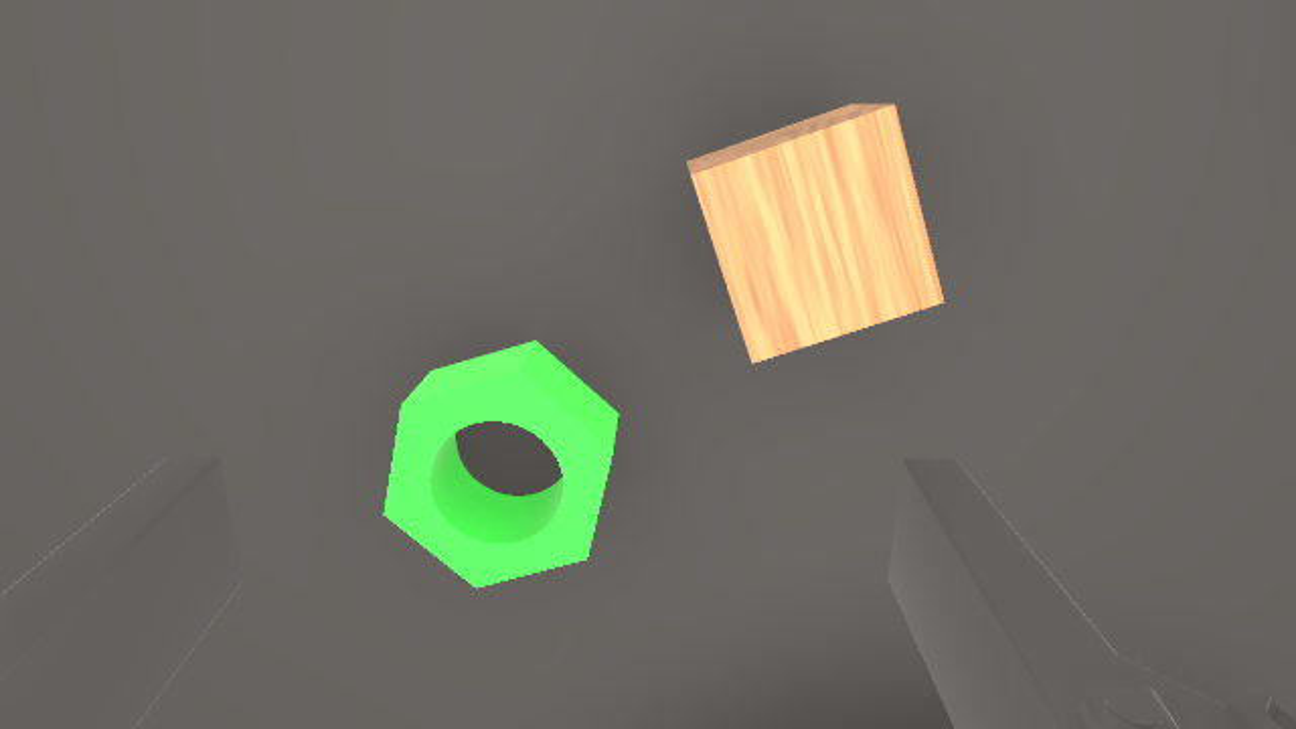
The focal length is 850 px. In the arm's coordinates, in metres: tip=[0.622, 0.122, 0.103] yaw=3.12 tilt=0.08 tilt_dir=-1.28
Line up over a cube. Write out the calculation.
Cube: pixel (817, 229)
Where the gripper would land: (578, 462)
Gap right in the image: about 0.038 m
Gap up in the image: about 0.044 m
Image right, in the arm's axes = (cos(yaw), sin(yaw)) = (cos(3.12), sin(3.12)) = (-1.000, 0.022)
Image up, in the arm's axes = (-sin(yaw), cos(yaw)) = (-0.022, -1.000)
Move = gap right * image right + gap up * image up = 0.038 * (-1.000, 0.022) + 0.044 * (-0.022, -1.000) = (-0.039, -0.043) m
Target = tip + move = (0.622, 0.122) + (-0.039, -0.043) = (0.583, 0.079) m
Distance to move = sqrt((-0.039)^2 + (-0.043)^2) = 0.058 m
Lined up to begin with (within 0.02 m)? 0.058 >= 0.02, so no
